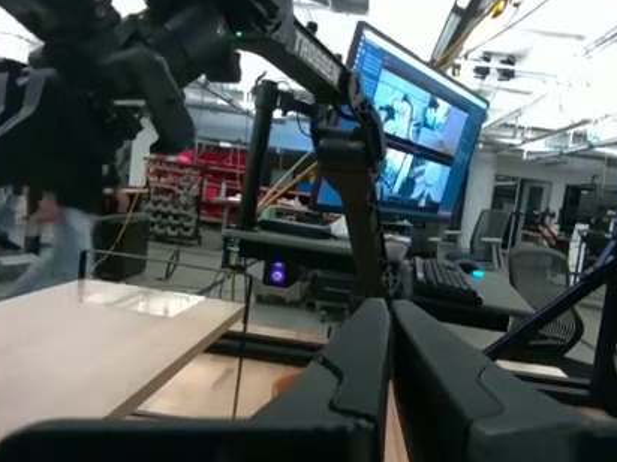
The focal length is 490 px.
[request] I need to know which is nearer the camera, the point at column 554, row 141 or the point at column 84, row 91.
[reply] point at column 84, row 91
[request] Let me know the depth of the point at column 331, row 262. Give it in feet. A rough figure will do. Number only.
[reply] 4
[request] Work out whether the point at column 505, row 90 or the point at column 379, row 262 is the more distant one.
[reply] point at column 505, row 90
